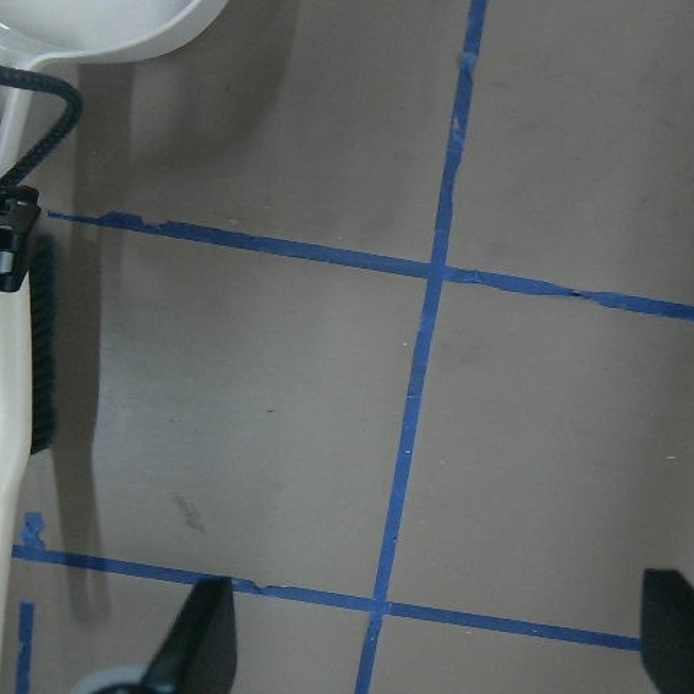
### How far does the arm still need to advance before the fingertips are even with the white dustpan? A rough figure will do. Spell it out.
ten inches

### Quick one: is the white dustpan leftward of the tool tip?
yep

